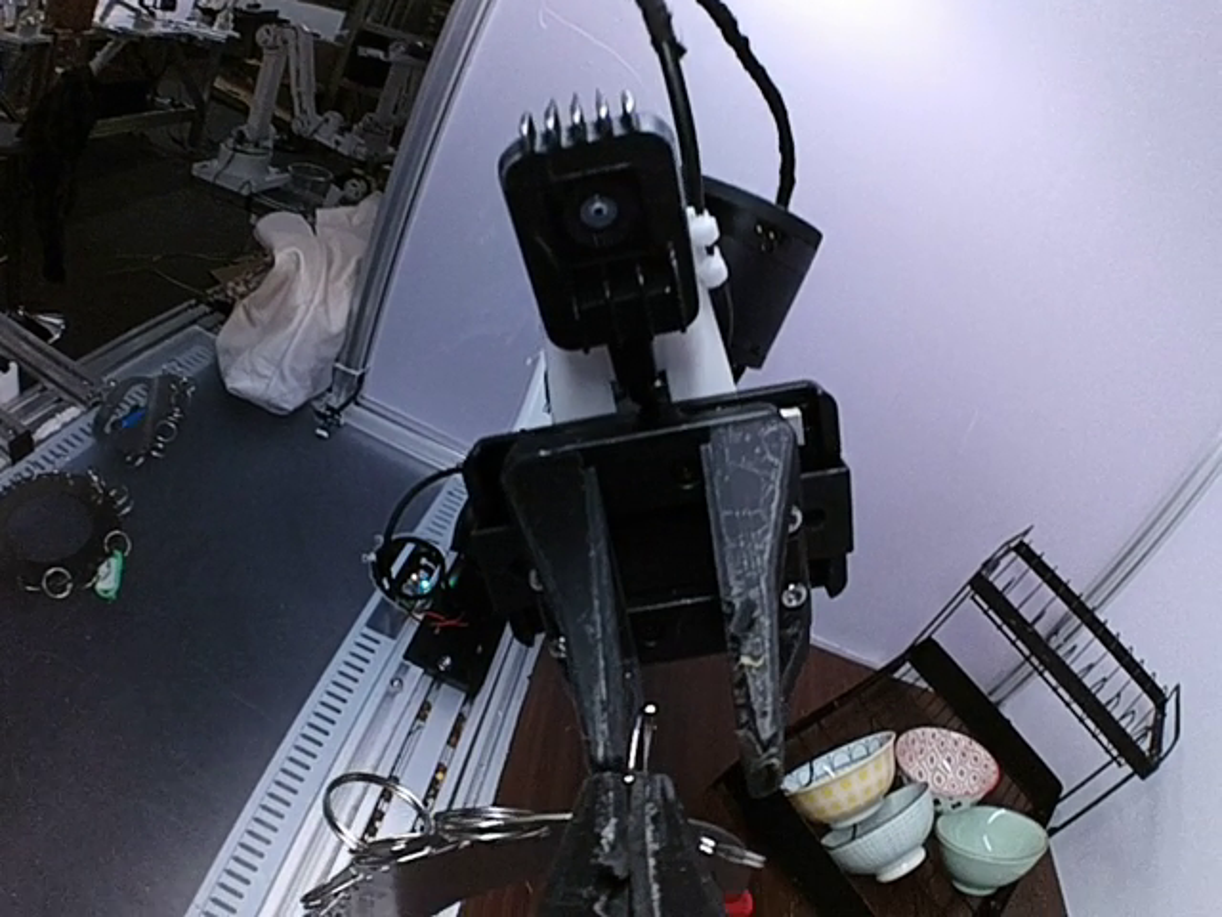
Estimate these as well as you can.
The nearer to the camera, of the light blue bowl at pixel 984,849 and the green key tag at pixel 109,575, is the green key tag.
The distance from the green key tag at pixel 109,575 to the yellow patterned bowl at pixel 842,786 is 616 mm.
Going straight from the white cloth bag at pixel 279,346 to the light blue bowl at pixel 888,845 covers 731 mm.
